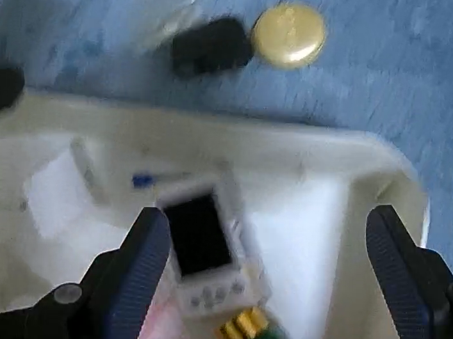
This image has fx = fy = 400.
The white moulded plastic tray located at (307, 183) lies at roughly 25.6 cm from the camera.
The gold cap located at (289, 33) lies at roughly 28.0 cm from the camera.
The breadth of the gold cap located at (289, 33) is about 5.3 cm.
